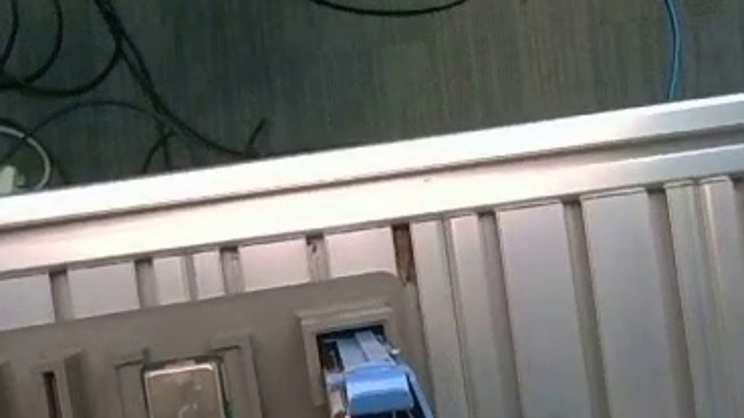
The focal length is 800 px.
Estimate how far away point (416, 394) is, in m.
0.211
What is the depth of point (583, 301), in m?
0.369
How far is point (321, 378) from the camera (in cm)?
32.2
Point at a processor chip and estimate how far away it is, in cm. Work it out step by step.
Position in the image: (182, 390)
Opposite edges: (148, 407), (224, 396)
Size in pixels = sqrt((224 - 148)^2 + (407 - 396)^2) = 77 px
True size: about 3.4 cm
Depth = focal length * true size / size in pixels = 800 * 3.4 / 77 = 35.3 cm
